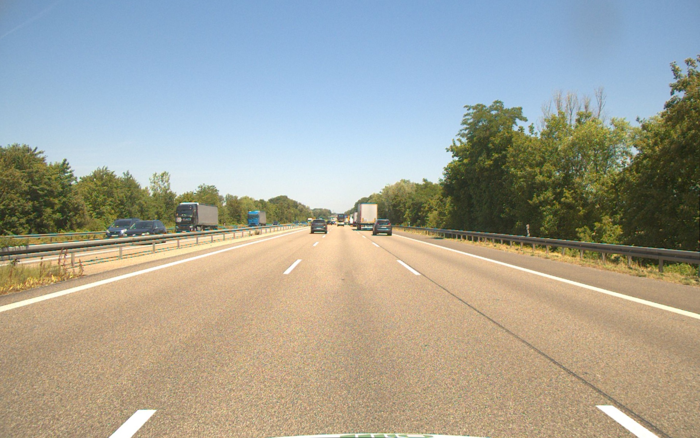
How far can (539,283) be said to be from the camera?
583 inches

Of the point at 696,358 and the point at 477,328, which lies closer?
the point at 696,358

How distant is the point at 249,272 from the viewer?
16.9 meters

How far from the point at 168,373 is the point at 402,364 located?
7.86 ft

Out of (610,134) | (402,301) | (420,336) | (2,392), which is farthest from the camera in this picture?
(610,134)

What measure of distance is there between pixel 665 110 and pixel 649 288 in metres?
11.2

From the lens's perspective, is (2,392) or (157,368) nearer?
(2,392)

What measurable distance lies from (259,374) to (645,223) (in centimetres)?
2375

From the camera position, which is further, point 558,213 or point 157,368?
point 558,213

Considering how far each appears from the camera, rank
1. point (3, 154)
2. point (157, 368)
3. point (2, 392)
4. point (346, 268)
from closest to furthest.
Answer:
1. point (2, 392)
2. point (157, 368)
3. point (346, 268)
4. point (3, 154)

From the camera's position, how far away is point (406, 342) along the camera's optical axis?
740 cm

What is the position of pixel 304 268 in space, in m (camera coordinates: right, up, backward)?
(-1.56, -1.56, -18.05)

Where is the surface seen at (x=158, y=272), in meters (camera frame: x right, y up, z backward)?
(-5.51, -1.51, -16.44)

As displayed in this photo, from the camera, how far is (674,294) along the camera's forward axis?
42.4 feet

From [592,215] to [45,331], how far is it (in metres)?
35.7

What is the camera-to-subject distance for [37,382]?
17.9 feet

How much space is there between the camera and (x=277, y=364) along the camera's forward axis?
245 inches

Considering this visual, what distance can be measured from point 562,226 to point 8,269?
3441 cm

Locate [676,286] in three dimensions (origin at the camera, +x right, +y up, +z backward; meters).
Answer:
(7.81, -1.65, -14.33)

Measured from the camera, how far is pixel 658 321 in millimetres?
9226

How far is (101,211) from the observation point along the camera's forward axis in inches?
3056

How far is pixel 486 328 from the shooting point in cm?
835

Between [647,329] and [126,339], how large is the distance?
23.4ft
